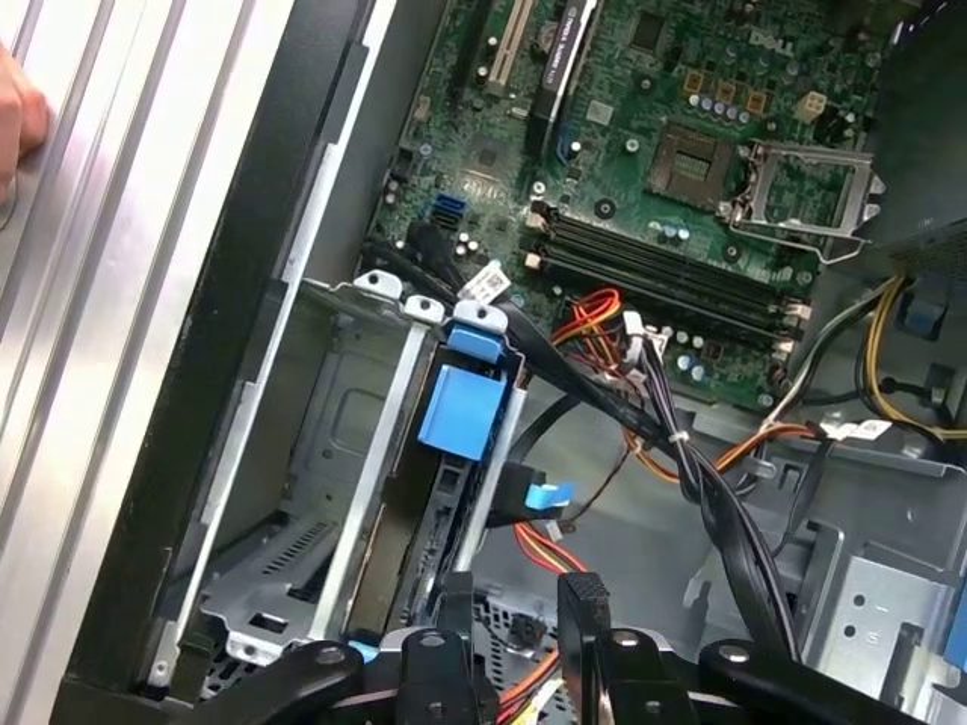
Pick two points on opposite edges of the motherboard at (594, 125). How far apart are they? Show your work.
Real span ≈ 24.9 cm
Opposite edges: (427, 66), (863, 220)
Apparent span = √((863 - 427)² + (220 - 66)²) = 462 px
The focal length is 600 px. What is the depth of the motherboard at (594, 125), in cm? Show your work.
Distance from the camera = focal length × real span / apparent span = 600 × 24.9 / 462 = 32.3 cm
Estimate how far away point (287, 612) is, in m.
0.210
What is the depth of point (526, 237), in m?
0.317
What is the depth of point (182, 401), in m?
0.173
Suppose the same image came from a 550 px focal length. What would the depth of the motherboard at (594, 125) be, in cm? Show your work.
Distance from the camera = focal length × real span / apparent span = 550 × 24.9 / 462 = 29.6 cm
